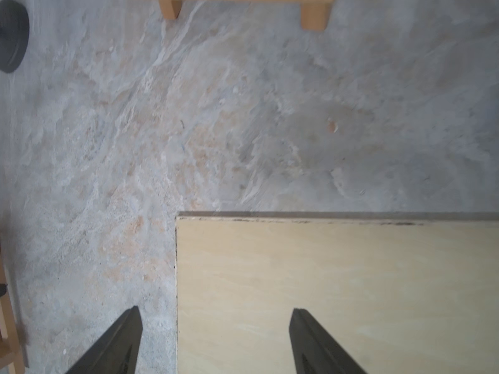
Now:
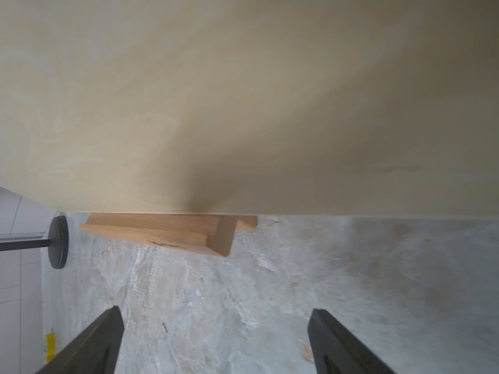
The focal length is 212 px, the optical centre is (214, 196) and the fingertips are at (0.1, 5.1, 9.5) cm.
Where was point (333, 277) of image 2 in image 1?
[377, 71]
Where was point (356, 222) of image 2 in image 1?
[413, 30]
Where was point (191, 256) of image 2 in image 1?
[237, 56]
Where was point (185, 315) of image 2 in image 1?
[213, 111]
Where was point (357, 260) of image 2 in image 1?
[401, 59]
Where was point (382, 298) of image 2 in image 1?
[407, 84]
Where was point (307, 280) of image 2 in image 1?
[354, 74]
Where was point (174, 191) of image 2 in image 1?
out of view
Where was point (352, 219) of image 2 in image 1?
[412, 27]
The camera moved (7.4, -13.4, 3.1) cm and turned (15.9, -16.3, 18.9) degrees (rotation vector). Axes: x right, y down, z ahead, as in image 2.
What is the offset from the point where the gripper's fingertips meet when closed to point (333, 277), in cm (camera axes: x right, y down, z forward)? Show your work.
Match in image 1: (377, 71)
Lens distortion: small
Corrected for the turn = (377, 71) rotated by (-15.9, 16.3, -18.9) degrees = (408, 62)
Parallax in y = 62 - 277 = -215 px
Pixels from centre = 62 - 196 = -134 px
Depth = (focal length · move down - pixels from centre · move ahead) / parallax = (212 · (-13.4) - (-134) · 3.1) / (-215) = (-2840.8 - (-415.4)) / (-215) = -2425.4 / (-215) = 11.3 cm
Right of the camera ≈ 6.4 cm
Down from the camera ≈ 4.0 cm
Offset = (right, down, depth) - fingertips = (6.4, 4.0, 11.3) - (0.1, 5.1, 9.5) = (6.3, -1.1, 1.8) cm
Is that point where the fingertips would close? no
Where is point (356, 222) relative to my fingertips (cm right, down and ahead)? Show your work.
Match in image 1: (413, 30)
Lens distortion: small
Corrected for the turn = (413, 30) rotated by (-15.9, 16.3, -18.9) degrees = (426, 13)
Parallax in y = 13 - 222 = -209 px
Pixels from centre = 13 - 196 = -183 px
Depth = (focal length · move down - pixels from centre · move ahead) / parallax = (212 · (-13.4) - (-183) · 3.1) / (-209) = (-2840.8 - (-567.3)) / (-209) = -2273.5 / (-209) = 10.9 cm
Right of the camera = (x - centre x) · depth / focal length = (356 - 214) · 10.9 / 212 = 7.3 cm
Down from the camera = (y - centre y) · depth / focal length = (222 - 196) · 10.9 / 212 = 1.3 cm
Offset = (right, down, depth) - fingertips = (7.3, 1.3, 10.9) - (0.1, 5.1, 9.5) = (7.2, -3.8, 1.4) cm
Is that point where the fingertips would close? no
